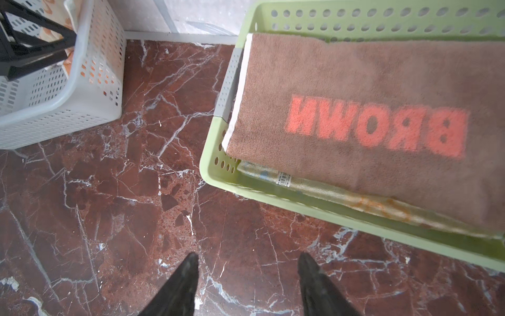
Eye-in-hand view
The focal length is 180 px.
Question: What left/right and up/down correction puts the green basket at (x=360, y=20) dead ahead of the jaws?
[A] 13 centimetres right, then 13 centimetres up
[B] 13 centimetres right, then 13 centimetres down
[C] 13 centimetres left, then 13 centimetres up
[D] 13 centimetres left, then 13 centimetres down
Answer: A

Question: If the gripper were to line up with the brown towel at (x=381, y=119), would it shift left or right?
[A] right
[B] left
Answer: A

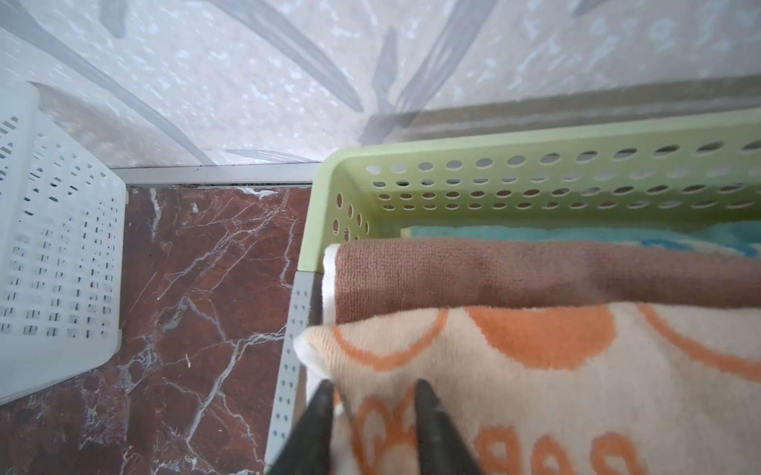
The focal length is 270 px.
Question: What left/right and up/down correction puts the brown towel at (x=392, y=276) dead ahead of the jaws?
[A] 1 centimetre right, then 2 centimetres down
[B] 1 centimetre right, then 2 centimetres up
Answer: B

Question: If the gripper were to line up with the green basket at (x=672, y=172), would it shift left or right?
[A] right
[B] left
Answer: A

